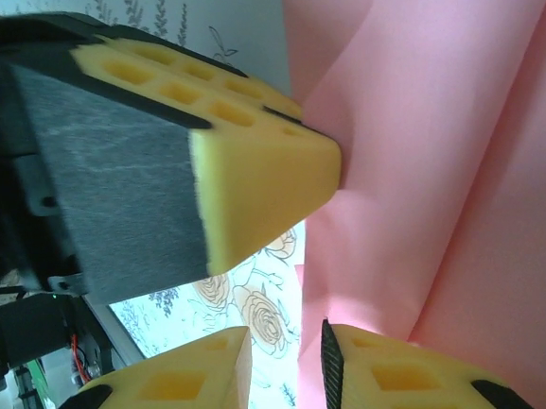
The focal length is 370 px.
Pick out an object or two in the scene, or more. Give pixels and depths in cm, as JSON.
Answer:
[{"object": "paper", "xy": [452, 163], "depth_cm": 7.8}]

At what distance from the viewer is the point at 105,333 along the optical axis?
337 millimetres

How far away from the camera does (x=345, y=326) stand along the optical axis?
0.282 feet

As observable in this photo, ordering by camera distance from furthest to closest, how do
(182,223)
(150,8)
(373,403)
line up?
1. (150,8)
2. (182,223)
3. (373,403)

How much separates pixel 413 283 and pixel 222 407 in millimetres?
57

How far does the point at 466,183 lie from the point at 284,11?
7.0cm

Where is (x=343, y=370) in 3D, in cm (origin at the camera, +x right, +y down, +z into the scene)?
(1.3, 3.1, 6.9)

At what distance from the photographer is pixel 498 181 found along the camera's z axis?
0.073 m

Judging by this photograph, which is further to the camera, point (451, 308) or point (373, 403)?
point (451, 308)

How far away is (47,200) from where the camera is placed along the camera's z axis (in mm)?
84

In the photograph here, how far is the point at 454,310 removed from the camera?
8.6 centimetres

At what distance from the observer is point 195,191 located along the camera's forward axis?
0.240ft

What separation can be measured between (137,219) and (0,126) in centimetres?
3.2

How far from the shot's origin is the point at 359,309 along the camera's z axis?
0.106 meters

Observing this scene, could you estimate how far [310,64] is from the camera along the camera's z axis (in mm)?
102

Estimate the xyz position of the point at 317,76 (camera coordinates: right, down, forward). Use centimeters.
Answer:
(1.2, -3.5, 10.1)

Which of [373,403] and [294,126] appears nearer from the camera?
[373,403]

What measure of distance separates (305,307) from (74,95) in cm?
9.1
